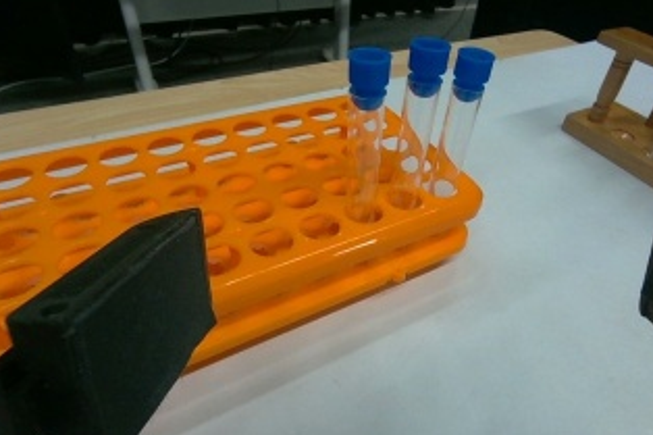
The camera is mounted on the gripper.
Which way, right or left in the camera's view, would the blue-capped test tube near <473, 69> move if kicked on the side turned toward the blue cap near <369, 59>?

Right.

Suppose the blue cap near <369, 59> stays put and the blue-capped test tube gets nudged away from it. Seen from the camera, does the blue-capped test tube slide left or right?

Right.

